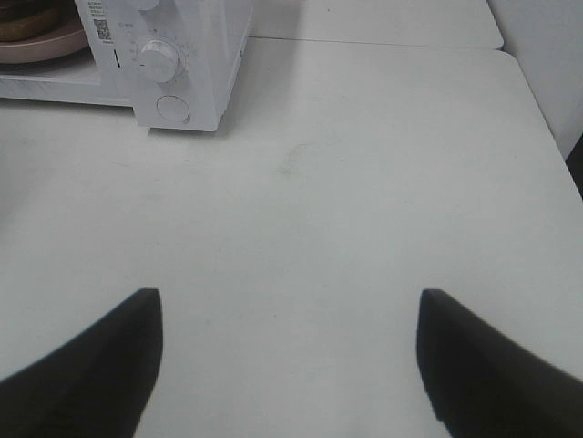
### Next, the distance between the plate at x=42, y=42 and point x=317, y=349.
44.4 centimetres

### How far is point x=306, y=140 beyond point x=117, y=299 as seen from the camera?
14.5 centimetres

### Please identify which of point x=317, y=349 and point x=302, y=237 is nearest the camera.
Point x=317, y=349

### Which of these two is further from the camera: point x=113, y=112, point x=555, y=288?
Point x=113, y=112

### Depth estimate for the plate at x=42, y=42, please.
51.0 centimetres

### camera to point x=131, y=88 distance pls
49.0 centimetres

### What is the true 3D distance from point x=555, y=288 to point x=117, y=299?
38.1 centimetres

